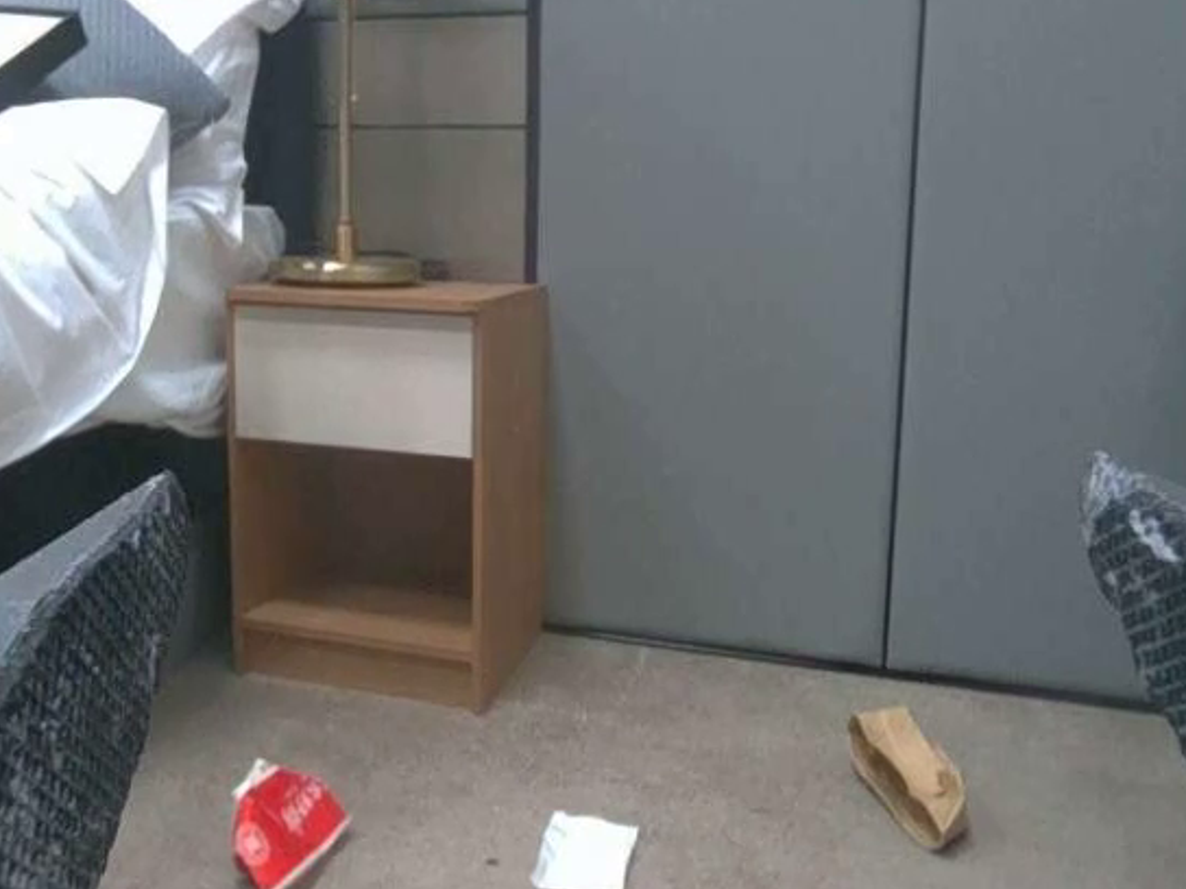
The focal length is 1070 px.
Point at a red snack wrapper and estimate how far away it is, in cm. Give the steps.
Pixel: (286, 820)
Edges: (237, 860), (317, 780)
Span in the image = √((317 − 237)² + (860 − 780)²) = 113 px
Real span ≈ 11.0 cm
Depth = focal length × real span / span in the image = 1070 × 11.0 / 113 = 104.2 cm
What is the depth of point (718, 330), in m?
1.38
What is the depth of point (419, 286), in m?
1.38
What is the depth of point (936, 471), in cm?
131.8
